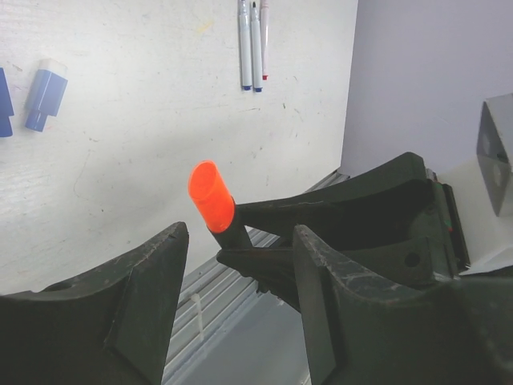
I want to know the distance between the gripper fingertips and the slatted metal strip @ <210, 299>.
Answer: 26.0cm
